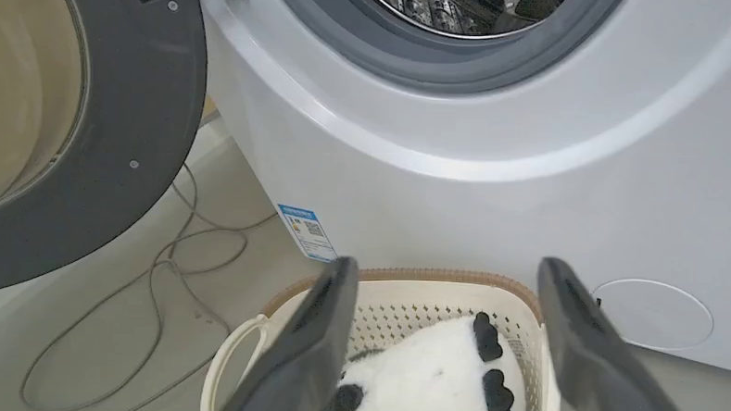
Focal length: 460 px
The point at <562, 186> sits 36.9 centimeters from the camera.
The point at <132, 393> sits 67.5 centimeters from the camera.
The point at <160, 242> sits 97.1 centimeters from the camera.
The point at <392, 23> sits 44.9 centimeters from the camera.
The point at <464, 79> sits 38.4 centimeters from the camera.
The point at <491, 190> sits 41.9 centimeters from the camera.
